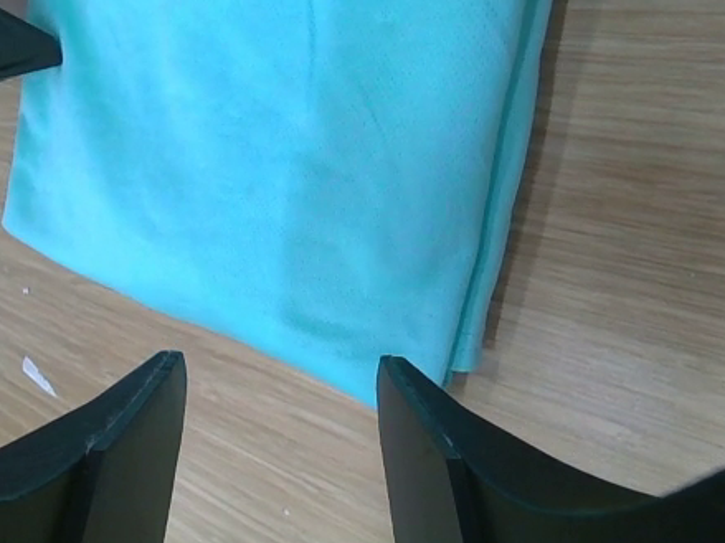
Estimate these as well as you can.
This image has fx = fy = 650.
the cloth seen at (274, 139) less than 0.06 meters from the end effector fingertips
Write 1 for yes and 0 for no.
0
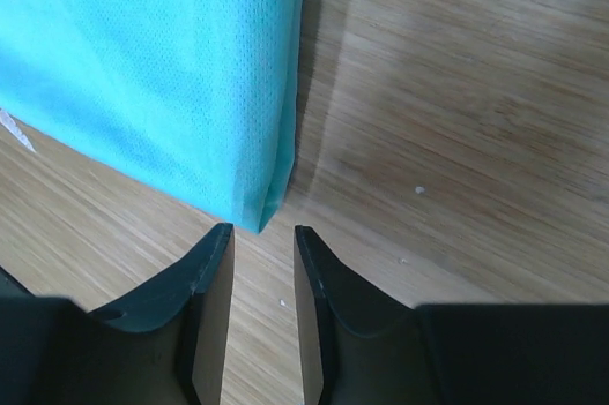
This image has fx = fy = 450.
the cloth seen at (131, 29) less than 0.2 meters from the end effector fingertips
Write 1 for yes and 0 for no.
1
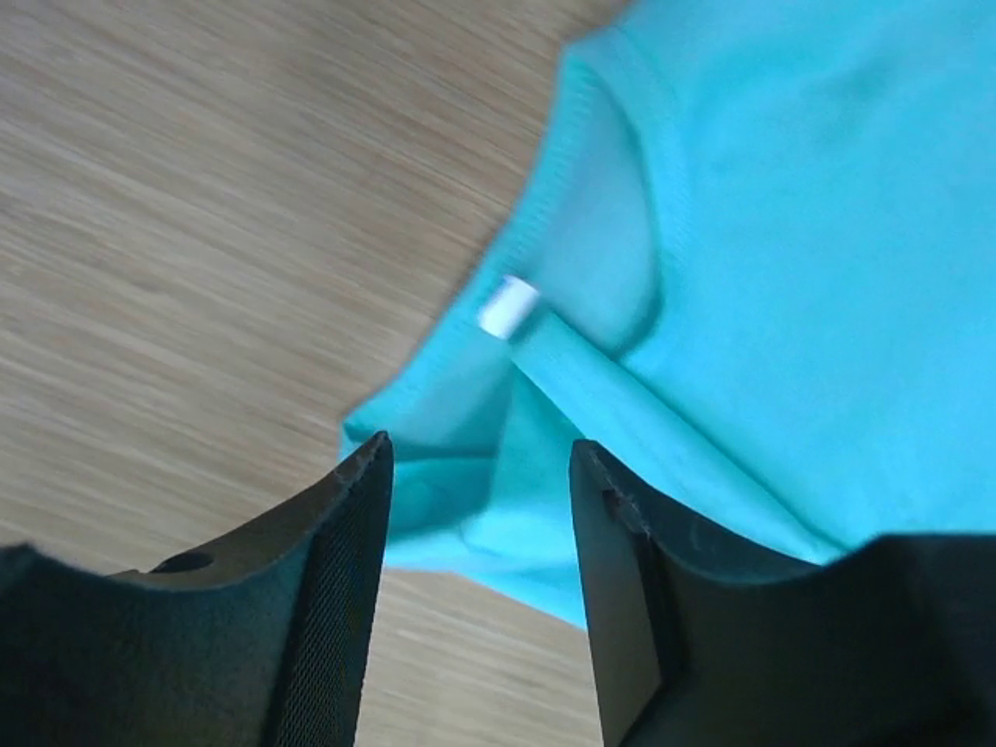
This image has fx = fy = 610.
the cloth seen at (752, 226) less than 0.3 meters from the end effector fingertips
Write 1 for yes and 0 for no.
1
